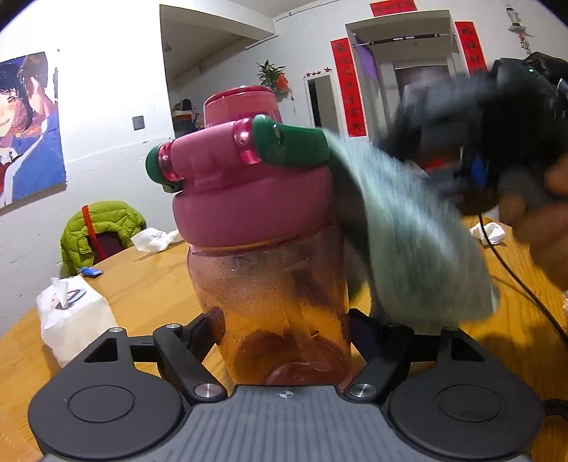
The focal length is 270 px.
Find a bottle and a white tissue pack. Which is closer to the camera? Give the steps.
Bottle: pixel (265, 257), depth ≈ 10.0 cm
White tissue pack: pixel (71, 323), depth ≈ 22.8 cm
Compare the depths: 10.0 < 22.8
Closer: bottle
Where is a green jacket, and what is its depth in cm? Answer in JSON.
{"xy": [109, 215], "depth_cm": 143.8}
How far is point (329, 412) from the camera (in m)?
0.05
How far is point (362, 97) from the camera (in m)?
3.02
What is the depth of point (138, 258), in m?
0.68
